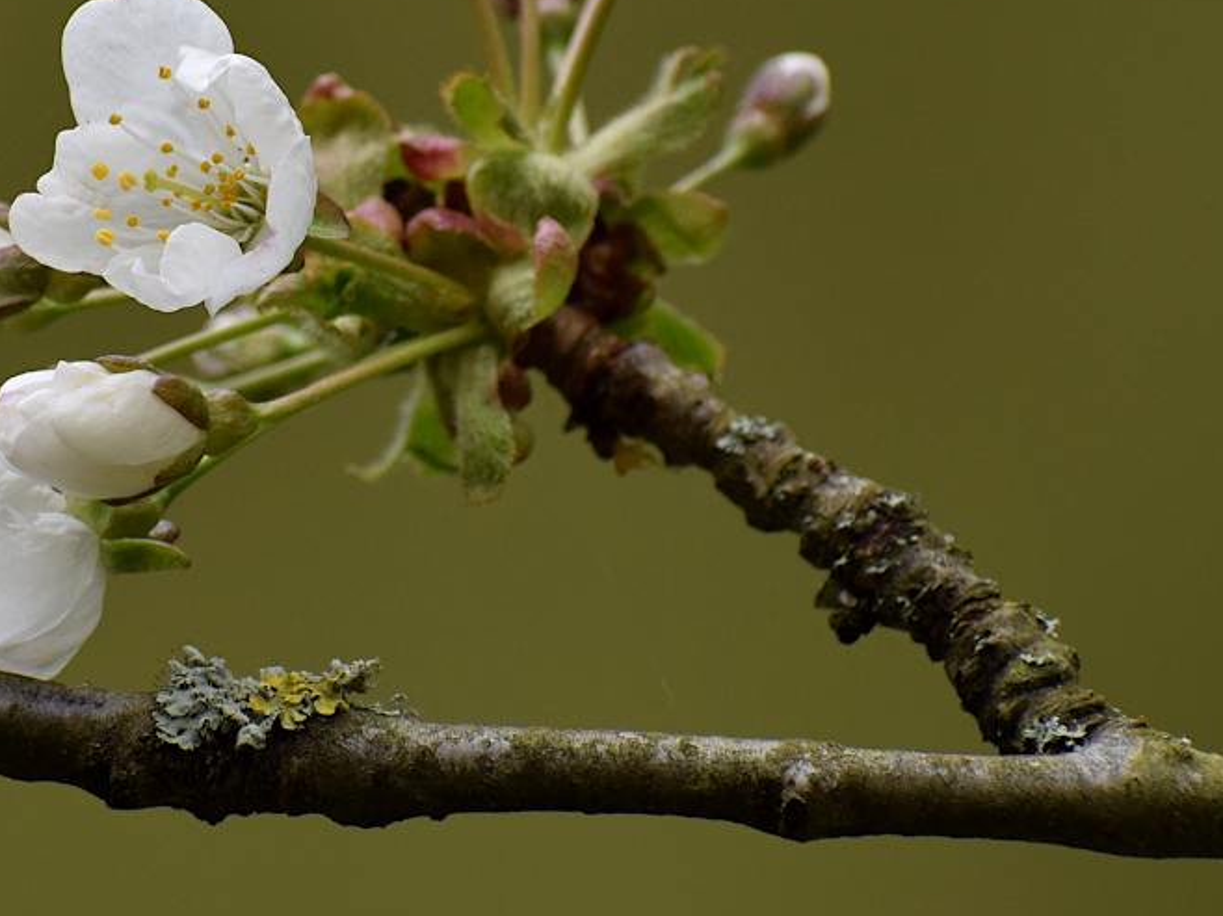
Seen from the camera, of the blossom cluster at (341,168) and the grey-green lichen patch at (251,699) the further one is the blossom cluster.
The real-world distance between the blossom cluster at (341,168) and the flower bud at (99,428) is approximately four centimetres.
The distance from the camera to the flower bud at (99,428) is fifteen centimetres.
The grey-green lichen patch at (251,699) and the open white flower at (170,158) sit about four centimetres from each other.
